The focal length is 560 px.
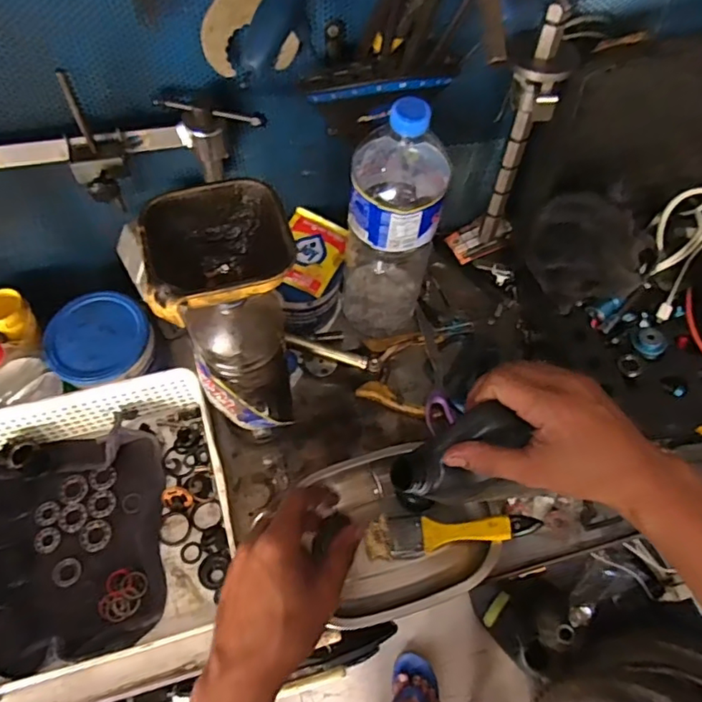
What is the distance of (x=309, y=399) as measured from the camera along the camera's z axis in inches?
25.73

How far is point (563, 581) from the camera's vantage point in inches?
42.07

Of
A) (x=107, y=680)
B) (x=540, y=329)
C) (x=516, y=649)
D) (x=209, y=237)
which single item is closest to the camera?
(x=209, y=237)

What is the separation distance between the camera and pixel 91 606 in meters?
0.523

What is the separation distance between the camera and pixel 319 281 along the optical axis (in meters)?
0.603

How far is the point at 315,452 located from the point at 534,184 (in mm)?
383

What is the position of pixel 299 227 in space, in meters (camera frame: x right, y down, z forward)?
(-0.060, -0.142, 0.641)

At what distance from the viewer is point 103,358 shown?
1.844 ft

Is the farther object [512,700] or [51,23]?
[512,700]

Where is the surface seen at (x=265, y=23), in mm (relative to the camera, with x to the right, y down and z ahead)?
(-56, -215, 365)

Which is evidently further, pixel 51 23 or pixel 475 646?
pixel 475 646

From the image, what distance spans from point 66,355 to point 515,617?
1.099 meters

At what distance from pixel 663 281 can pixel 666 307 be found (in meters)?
0.034

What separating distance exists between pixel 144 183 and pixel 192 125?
0.332 feet

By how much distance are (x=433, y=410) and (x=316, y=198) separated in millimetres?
272

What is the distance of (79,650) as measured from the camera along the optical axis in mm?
489

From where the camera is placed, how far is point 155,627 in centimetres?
51.4

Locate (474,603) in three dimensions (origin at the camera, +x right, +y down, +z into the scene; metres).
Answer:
(0.281, 0.574, 1.266)

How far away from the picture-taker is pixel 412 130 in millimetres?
438

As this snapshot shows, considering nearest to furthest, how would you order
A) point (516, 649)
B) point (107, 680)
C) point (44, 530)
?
point (107, 680), point (44, 530), point (516, 649)

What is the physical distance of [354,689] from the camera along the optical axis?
119.4 centimetres

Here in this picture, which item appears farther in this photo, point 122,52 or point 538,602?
point 538,602

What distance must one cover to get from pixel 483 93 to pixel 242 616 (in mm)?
510
